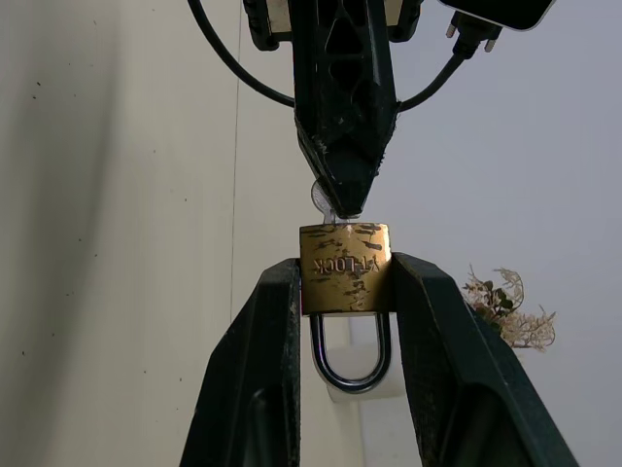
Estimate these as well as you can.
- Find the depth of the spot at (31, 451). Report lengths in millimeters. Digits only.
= 163
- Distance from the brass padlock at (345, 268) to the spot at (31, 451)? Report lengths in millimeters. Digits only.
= 168
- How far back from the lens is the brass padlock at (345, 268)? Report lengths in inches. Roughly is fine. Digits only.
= 4
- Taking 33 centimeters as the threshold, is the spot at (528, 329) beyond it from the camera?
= yes
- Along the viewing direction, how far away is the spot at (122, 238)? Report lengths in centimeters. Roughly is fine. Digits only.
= 24
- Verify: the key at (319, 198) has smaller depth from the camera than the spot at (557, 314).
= yes
